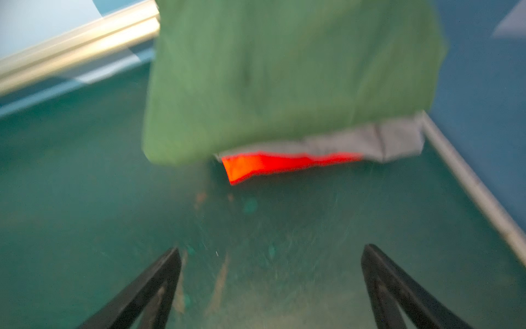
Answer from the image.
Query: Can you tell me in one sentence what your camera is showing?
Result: My two dark gripper fingers are above a dark green surface, where a green cloth-like item lies with grey and bright red-orange material showing from under its edge.
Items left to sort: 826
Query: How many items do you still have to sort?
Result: 826 items
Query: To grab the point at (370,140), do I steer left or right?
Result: right
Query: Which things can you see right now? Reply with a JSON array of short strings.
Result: ["green cloth-like item", "grey material", "red-orange material", "dark green surface", "two dark gripper fingers"]
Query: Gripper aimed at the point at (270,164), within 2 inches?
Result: yes
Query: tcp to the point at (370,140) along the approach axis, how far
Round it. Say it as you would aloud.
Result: four inches
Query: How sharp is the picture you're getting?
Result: Blurry and soft
